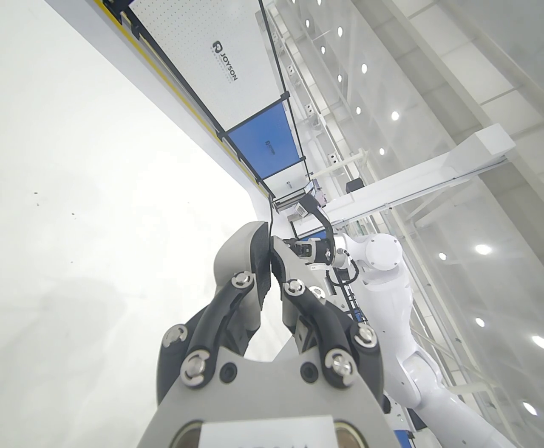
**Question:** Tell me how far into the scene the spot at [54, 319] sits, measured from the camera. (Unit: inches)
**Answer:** 5.8 in

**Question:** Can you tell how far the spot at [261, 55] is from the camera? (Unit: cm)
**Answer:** 180.3 cm

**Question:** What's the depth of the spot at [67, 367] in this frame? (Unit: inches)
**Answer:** 5.6 in

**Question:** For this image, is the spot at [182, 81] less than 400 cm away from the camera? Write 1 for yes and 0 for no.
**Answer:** 1

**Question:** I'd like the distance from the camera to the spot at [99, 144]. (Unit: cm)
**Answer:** 24.4 cm

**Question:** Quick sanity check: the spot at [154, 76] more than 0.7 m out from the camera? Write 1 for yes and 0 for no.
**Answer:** 1

